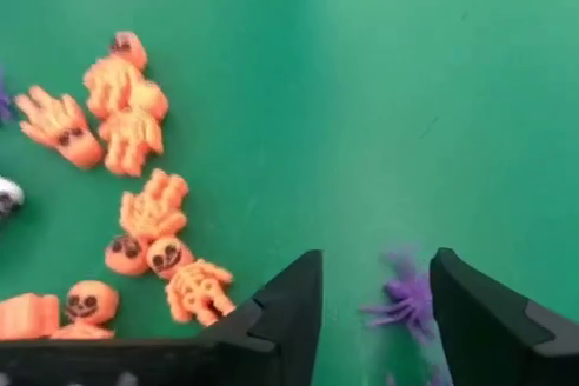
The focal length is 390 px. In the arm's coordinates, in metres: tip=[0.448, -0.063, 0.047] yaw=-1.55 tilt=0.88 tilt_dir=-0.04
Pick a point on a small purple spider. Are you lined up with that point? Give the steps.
Small purple spider: pixel (404, 297)
Where the gripper would land if it went straight down: (365, 291)
Offset right in the picture: about 0.013 m
Offset up in the picture: about -0.001 m
Picture right, in the arm's axes = (cos(yaw), sin(yaw)) = (cos(-1.55), sin(-1.55)) = (0.021, -1.000)
Picture up, in the arm's axes = (-sin(yaw), cos(yaw)) = (1.000, 0.021)
Move = offset right * picture right + offset up * picture up = 0.013 * (0.021, -1.000) + (-0.001) * (1.000, 0.021) = (-0.001, -0.013) m
Target = tip + move = (0.448, -0.063) + (-0.001, -0.013) = (0.447, -0.076) m
Length of the move = sqrt((-0.001)^2 + (-0.013)^2) = 0.013 m
Lined up (within 0.02 m)? 0.013 < 0.02, so yes
